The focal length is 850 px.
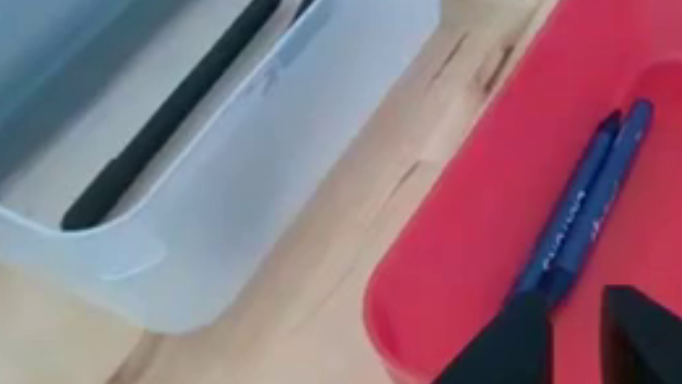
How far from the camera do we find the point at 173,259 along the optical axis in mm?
245

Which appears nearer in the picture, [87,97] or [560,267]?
[560,267]

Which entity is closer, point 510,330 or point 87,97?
point 510,330

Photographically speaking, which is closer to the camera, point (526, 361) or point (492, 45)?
point (526, 361)

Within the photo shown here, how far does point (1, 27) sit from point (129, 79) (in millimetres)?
50

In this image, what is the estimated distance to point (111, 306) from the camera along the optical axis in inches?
10.72

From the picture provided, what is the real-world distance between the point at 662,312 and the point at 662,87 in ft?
0.719

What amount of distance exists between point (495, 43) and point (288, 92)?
102mm

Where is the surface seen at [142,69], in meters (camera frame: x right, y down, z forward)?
(-0.077, -0.049, 0.355)

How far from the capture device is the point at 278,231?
11.26 inches

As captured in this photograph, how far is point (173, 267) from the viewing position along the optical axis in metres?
0.248

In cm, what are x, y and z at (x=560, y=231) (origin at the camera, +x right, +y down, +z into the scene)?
(6.8, 1.2, 25.5)

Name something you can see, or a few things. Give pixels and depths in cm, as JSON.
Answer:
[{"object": "blue stick", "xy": [578, 197], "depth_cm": 26.2}]

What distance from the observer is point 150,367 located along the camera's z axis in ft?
0.888

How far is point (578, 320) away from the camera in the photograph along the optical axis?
24.4 centimetres

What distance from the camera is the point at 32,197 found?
32.3cm

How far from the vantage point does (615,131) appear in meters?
0.278

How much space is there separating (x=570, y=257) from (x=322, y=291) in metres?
0.079
